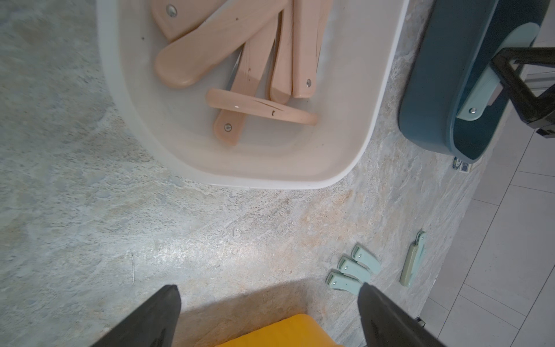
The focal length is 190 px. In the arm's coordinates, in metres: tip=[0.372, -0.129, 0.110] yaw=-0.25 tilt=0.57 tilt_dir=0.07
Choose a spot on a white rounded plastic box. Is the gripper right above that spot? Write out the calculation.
White rounded plastic box: pixel (284, 156)
Going straight down, the gripper lands at: (214, 213)
Gap right in the image ≈ 0.068 m
Gap up in the image ≈ 0.044 m
Image right, in the arm's axes = (cos(yaw), sin(yaw)) = (cos(-0.25), sin(-0.25)) = (0.969, -0.247)
Image up, in the arm's axes = (-sin(yaw), cos(yaw)) = (0.247, 0.969)
Move = gap right × image right + gap up × image up = 0.068 × (0.969, -0.247) + 0.044 × (0.247, 0.969) = (0.077, 0.026) m
Goal = tip + move = (0.372, -0.129) + (0.077, 0.026) = (0.449, -0.103) m
Distance to move = √(0.077² + 0.026²) = 0.081 m
Lined up (within 0.02 m)? 0.081 ≥ 0.02, so no
